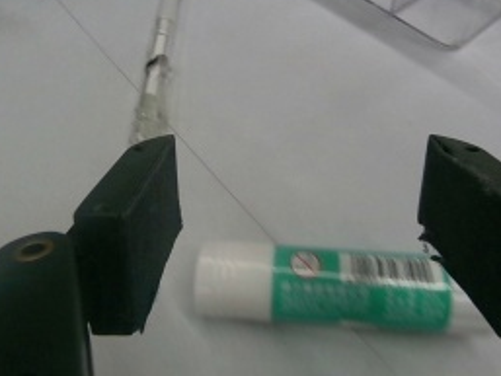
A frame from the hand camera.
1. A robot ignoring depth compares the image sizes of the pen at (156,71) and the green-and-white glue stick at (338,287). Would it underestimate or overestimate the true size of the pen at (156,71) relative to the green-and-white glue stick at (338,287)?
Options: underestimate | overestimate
underestimate
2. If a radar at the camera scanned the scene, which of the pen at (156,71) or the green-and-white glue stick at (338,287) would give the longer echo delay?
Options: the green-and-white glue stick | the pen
the pen
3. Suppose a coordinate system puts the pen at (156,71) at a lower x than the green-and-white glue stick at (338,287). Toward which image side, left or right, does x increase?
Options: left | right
right
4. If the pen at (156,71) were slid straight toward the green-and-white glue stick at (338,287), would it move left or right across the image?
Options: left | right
right
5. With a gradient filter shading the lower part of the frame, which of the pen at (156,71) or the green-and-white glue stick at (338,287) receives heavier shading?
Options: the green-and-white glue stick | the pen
the green-and-white glue stick
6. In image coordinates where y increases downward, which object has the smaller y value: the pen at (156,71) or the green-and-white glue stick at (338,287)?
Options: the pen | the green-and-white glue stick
the pen
